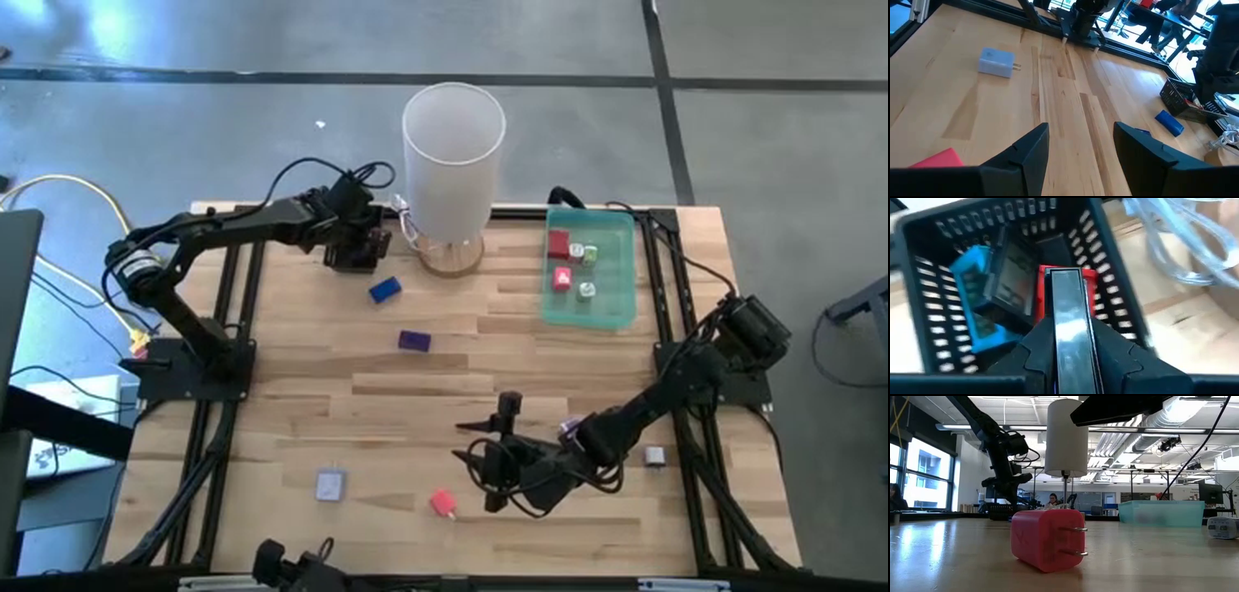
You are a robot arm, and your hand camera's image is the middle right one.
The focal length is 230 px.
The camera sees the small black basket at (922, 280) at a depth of 12.0 centimeters.
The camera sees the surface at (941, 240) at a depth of 13.3 centimeters.
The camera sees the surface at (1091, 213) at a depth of 13.0 centimeters.
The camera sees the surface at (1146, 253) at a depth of 18.2 centimeters.
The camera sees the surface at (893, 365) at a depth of 15.3 centimeters.
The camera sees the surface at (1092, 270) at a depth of 15.0 centimeters.
